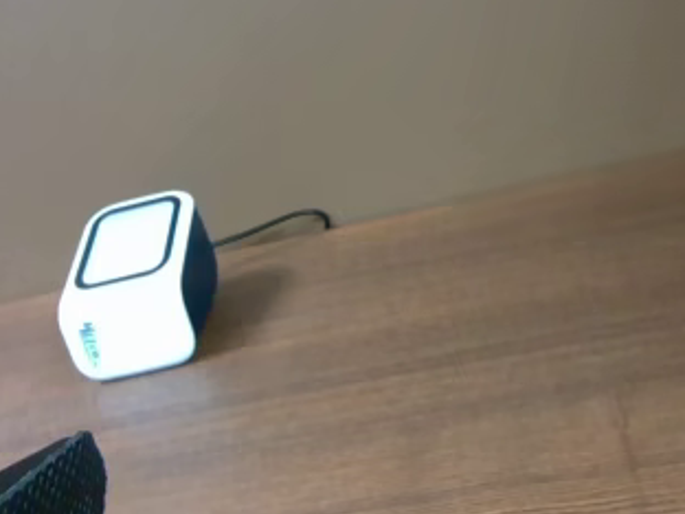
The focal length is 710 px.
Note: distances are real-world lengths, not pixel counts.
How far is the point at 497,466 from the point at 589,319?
0.409 ft

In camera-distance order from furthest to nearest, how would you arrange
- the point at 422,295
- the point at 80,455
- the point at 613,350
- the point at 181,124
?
the point at 181,124 > the point at 422,295 > the point at 613,350 > the point at 80,455

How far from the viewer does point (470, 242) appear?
0.554 metres

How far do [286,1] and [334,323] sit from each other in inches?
10.05

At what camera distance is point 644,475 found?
0.310m

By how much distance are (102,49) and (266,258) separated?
8.48 inches

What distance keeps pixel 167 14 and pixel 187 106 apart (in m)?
0.076

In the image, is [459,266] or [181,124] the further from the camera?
[181,124]

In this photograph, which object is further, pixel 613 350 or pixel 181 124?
pixel 181 124

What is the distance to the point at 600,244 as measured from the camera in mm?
492

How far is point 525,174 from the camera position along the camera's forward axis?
610 mm

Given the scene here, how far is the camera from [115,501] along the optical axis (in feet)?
1.363

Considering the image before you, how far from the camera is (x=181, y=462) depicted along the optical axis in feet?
1.403

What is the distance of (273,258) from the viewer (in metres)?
0.636

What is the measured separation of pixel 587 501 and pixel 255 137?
0.416m

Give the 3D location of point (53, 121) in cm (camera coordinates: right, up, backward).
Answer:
(-23.9, 11.5, -63.1)

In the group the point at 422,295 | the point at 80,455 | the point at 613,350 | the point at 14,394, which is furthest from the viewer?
the point at 14,394

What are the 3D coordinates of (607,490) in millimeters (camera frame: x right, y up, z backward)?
(118, -105, -310)

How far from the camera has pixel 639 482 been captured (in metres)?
0.308

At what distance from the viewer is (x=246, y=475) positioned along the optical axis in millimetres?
400

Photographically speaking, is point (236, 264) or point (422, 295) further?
point (236, 264)

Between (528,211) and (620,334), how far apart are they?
0.190 meters

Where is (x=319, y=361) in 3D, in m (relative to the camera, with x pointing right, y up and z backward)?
(-0.013, -0.067, -0.473)
